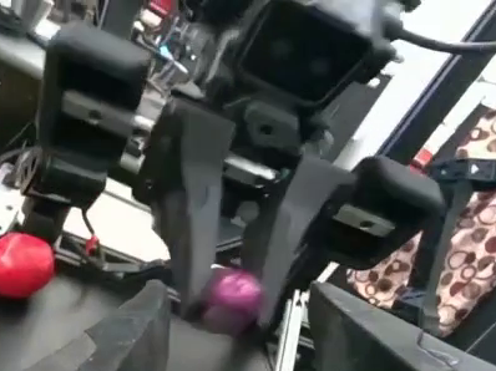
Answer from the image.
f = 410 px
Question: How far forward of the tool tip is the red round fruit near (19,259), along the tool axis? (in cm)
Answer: The red round fruit near (19,259): 28.0 cm.

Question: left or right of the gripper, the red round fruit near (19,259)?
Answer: Should be left.

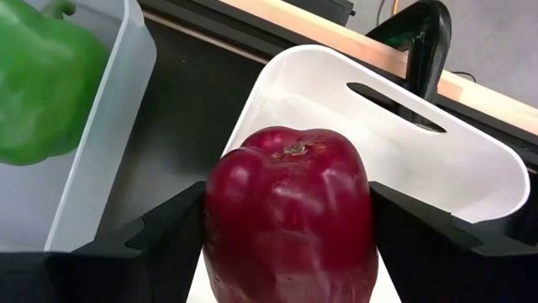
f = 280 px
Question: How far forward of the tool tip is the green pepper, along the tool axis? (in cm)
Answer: The green pepper: 3.0 cm.

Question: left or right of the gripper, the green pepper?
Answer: Should be left.

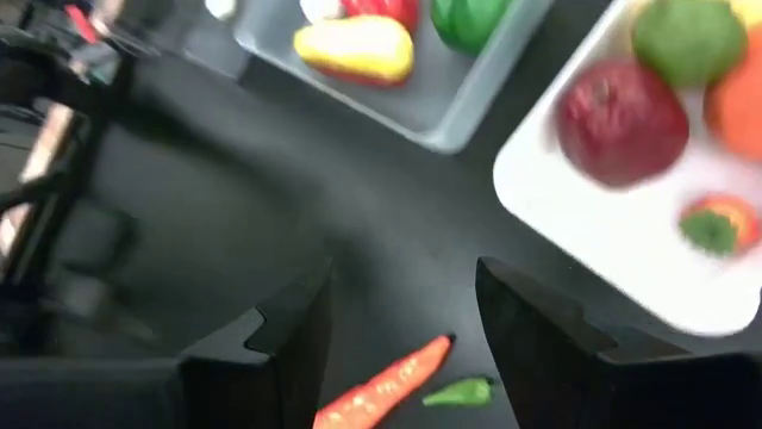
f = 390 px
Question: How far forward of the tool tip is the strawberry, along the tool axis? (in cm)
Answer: The strawberry: 10.6 cm.

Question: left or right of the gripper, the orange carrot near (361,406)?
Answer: Should be left.

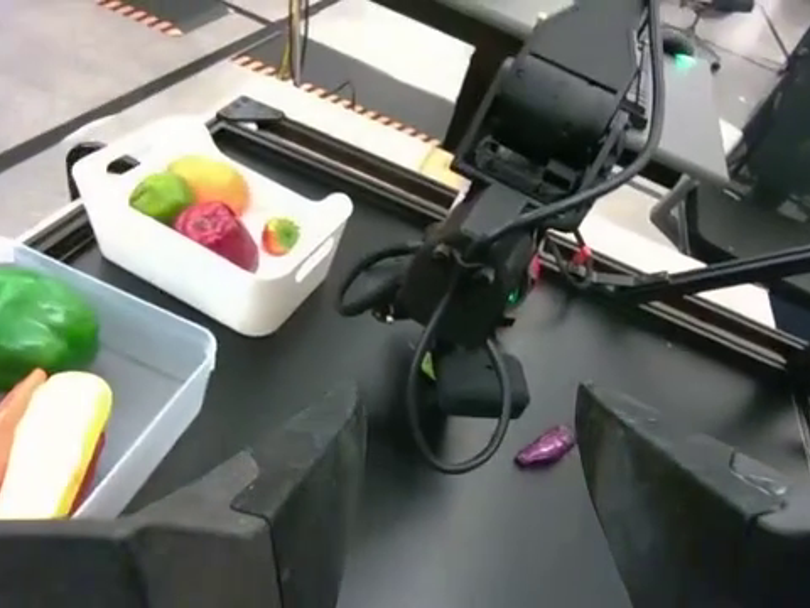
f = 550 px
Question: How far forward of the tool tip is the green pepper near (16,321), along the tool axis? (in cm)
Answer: The green pepper near (16,321): 21.6 cm.

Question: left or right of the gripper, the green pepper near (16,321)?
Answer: Should be left.

